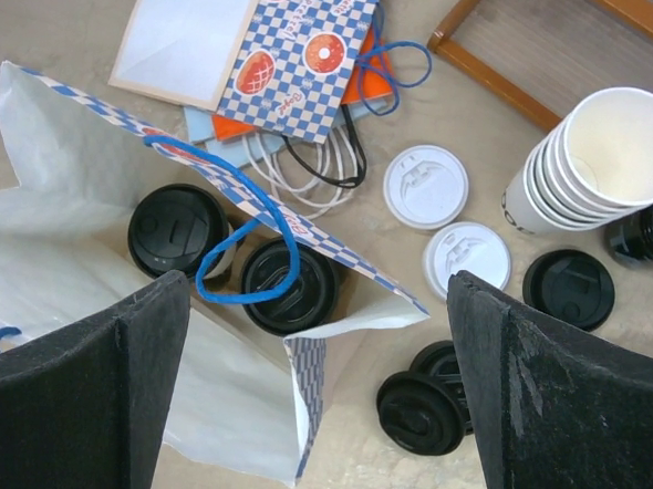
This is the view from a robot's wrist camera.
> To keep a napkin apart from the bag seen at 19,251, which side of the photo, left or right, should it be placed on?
right
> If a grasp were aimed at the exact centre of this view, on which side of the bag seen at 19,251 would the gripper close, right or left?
right
